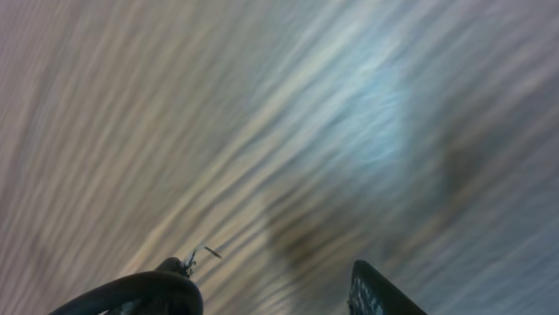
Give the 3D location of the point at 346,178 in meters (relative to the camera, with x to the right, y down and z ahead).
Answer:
(0.026, 0.008, 0.129)

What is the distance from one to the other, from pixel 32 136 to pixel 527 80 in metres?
0.251

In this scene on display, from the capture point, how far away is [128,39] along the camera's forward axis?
16.5 cm

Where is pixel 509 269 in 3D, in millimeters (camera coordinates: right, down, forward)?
(76, 37, 110)

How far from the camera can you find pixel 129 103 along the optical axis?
169 mm

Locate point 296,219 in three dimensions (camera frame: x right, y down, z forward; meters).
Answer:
(0.007, 0.026, 0.139)

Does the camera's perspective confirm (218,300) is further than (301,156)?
Yes

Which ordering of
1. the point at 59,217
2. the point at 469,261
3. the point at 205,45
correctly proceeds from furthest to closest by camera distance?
the point at 59,217 > the point at 205,45 > the point at 469,261

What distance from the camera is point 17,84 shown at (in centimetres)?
20.4

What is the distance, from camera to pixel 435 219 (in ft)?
0.387

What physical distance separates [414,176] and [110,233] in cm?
15.9

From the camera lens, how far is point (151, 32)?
159 millimetres

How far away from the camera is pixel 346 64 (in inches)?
4.91

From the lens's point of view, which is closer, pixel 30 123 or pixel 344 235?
pixel 344 235

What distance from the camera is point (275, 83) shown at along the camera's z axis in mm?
136

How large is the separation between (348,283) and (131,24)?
157mm

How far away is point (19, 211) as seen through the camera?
8.50 inches

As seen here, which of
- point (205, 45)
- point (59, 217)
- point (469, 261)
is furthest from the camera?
point (59, 217)

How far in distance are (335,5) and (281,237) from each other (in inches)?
3.73

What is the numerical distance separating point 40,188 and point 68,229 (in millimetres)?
33

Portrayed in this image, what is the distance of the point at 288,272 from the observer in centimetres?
14.3

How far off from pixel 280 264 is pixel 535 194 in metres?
0.096

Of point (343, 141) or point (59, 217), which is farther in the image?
point (59, 217)
